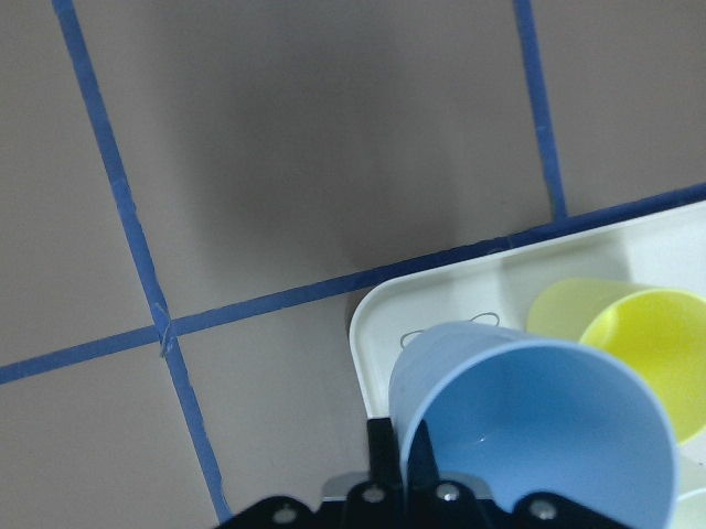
the spot at pixel <292, 201> to the spot at pixel <41, 343> straight line (metres):
0.165
camera range to the spot at pixel <542, 141> (metres):
0.290
estimated depth of the spot at pixel <134, 455> (metres):
0.304
nearer of the spot at pixel <481, 175> and the spot at pixel <676, 362>:
spot at pixel <676, 362>
distance between the spot at pixel <181, 338> and the spot at pixel <481, 175> (metres):
0.196
camera depth of the spot at pixel <292, 201> (metres):
0.288
